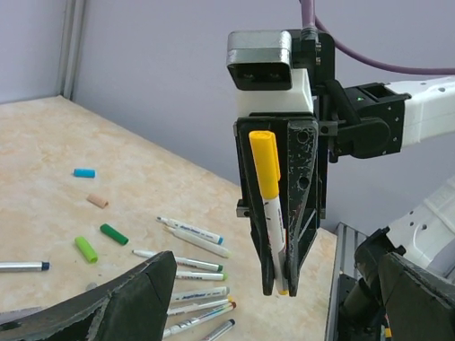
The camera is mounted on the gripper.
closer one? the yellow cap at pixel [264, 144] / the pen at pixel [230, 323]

The yellow cap.

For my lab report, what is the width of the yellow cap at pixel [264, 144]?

1.3 centimeters.

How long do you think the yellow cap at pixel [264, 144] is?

3.9 centimeters.

